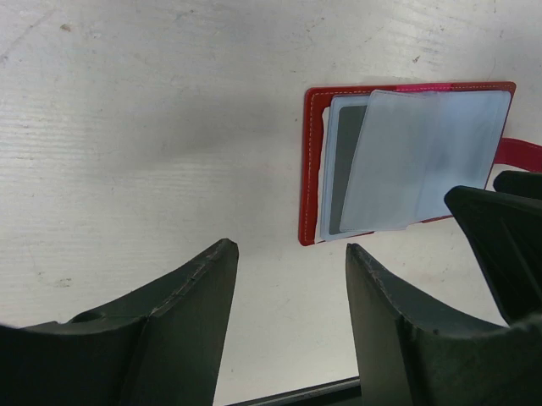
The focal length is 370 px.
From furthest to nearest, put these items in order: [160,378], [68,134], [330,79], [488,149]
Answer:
[488,149] > [330,79] > [68,134] > [160,378]

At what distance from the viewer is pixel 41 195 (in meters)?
0.187

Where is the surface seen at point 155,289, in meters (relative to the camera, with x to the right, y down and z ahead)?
(-0.029, 0.022, 0.094)

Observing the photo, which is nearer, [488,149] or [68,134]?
[68,134]

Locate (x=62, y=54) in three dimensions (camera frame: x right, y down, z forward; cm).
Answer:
(-8.8, -6.3, 16.3)

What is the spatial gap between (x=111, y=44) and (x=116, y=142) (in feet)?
0.147

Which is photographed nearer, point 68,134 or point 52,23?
point 52,23

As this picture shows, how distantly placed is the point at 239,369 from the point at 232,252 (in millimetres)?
185

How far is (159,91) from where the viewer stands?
0.181 m

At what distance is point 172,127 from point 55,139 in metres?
0.052

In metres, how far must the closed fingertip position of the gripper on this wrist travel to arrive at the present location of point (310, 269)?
0.123

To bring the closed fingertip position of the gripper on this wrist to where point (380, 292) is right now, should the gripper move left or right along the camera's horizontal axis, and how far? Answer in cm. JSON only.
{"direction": "right", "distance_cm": 1.9}

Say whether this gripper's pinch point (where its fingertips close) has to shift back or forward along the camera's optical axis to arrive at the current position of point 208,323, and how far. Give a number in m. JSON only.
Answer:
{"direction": "back", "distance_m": 0.040}

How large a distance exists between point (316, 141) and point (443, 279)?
20.3 centimetres

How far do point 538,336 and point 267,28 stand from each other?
18.3 cm

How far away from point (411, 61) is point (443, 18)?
1.18 inches

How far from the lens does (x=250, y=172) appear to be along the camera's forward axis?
0.215m

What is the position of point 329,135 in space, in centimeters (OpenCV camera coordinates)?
(3.5, -4.0, 21.6)

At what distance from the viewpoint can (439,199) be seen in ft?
0.878

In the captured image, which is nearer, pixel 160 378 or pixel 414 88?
pixel 160 378

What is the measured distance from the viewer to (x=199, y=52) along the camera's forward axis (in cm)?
17.8

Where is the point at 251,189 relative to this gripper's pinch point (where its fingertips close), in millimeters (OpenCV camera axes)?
(-19, -27, 72)

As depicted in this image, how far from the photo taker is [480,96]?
0.785ft

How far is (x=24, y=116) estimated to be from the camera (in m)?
0.169

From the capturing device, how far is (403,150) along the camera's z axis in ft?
0.761

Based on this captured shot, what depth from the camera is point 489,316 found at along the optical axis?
389 millimetres

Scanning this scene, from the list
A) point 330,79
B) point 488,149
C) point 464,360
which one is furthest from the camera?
point 488,149
